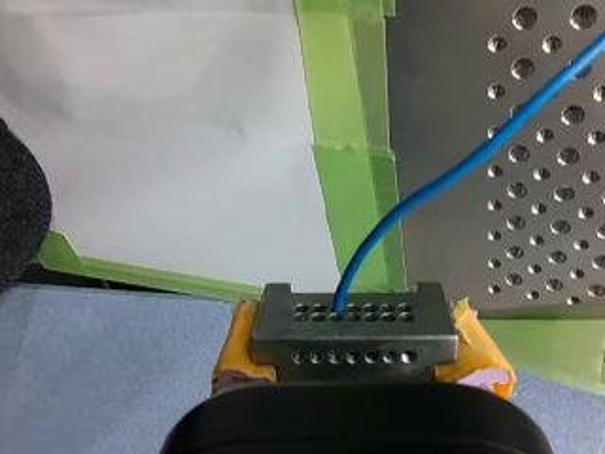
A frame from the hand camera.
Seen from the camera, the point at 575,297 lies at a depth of 297 mm.
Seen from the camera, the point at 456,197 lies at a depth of 281 mm.
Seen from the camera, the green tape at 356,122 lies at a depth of 275 mm.
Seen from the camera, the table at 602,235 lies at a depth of 263 mm.
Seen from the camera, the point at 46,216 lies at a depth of 442 mm.
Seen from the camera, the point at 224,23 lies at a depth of 271 mm.
